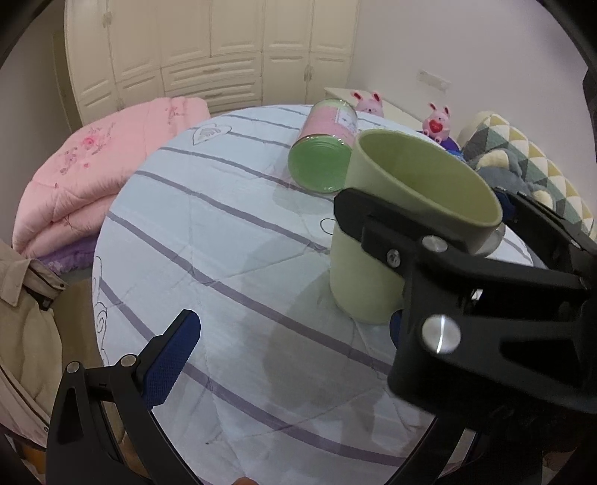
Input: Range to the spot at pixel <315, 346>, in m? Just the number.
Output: 0.133
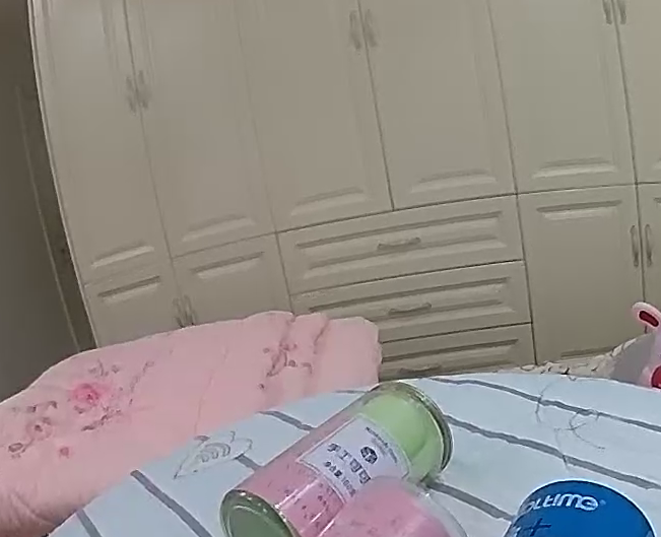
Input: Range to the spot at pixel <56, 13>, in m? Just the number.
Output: 2.131
